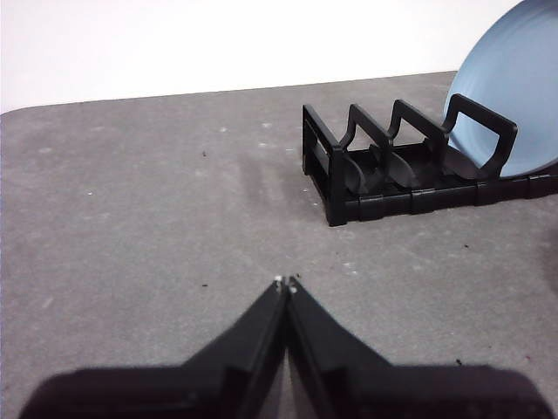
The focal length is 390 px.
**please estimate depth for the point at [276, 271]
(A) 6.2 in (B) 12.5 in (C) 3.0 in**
B

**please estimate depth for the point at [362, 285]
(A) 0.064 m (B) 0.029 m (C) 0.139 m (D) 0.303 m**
D

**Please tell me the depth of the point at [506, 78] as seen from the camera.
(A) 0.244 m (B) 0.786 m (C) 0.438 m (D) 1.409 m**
C

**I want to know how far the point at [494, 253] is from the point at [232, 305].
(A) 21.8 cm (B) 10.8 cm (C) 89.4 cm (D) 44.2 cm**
A

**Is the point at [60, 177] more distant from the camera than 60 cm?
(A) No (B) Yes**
A

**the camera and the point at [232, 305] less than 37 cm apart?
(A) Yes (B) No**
A

